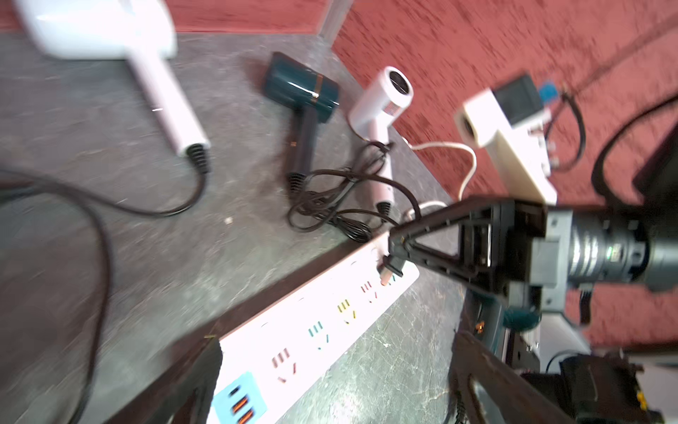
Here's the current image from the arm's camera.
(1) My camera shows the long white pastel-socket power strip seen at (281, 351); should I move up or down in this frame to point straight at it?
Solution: down
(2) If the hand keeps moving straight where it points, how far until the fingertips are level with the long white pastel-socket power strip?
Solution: 0.08 m
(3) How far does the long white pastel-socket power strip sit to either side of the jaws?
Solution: left 0.05 m
